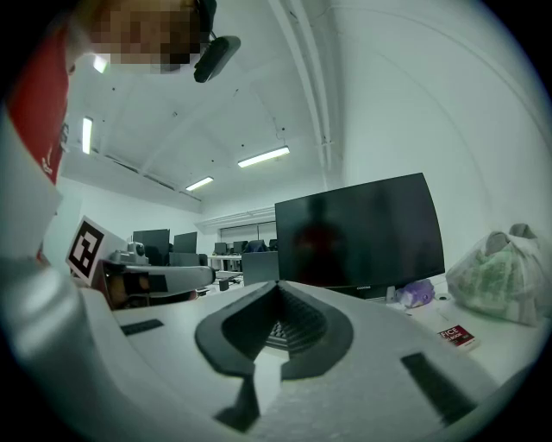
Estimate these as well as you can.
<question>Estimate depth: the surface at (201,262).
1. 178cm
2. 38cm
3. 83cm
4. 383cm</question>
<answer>3</answer>
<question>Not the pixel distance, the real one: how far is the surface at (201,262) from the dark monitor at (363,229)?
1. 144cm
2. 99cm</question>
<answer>2</answer>
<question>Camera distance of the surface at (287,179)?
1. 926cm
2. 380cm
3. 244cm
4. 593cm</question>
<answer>2</answer>
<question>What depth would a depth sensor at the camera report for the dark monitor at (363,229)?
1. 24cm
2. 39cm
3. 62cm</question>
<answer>2</answer>
